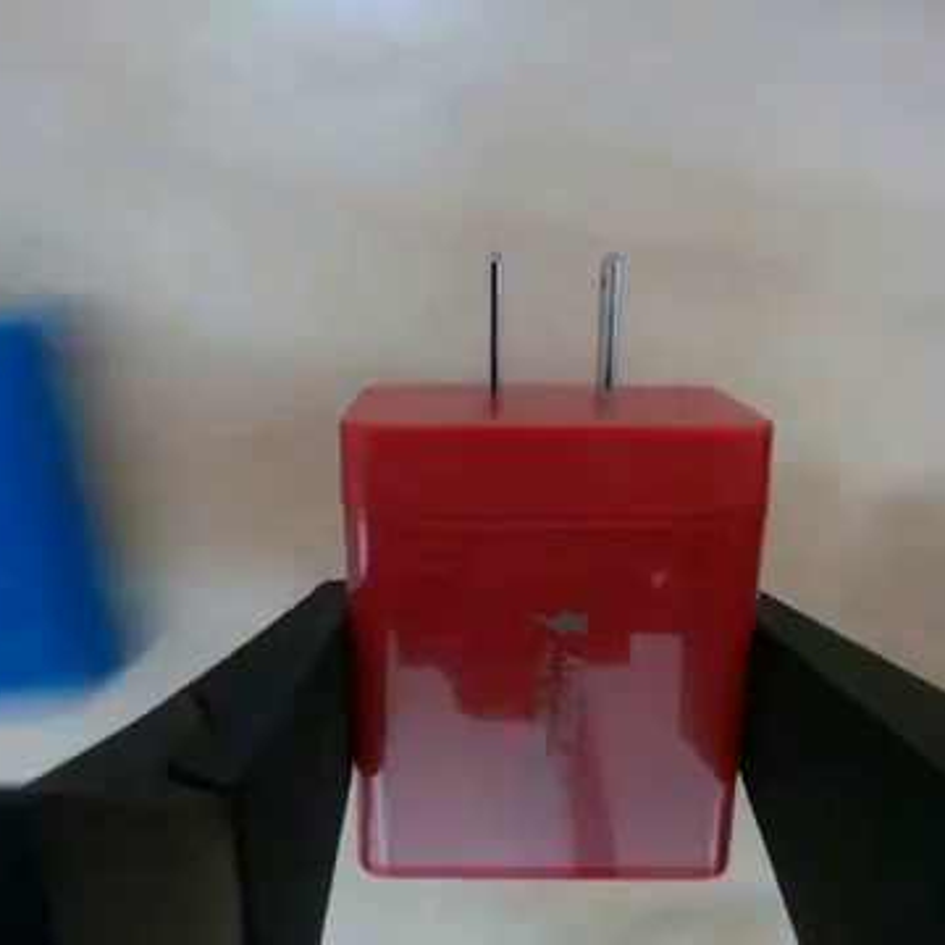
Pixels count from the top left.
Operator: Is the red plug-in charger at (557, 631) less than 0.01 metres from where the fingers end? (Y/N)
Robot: N.
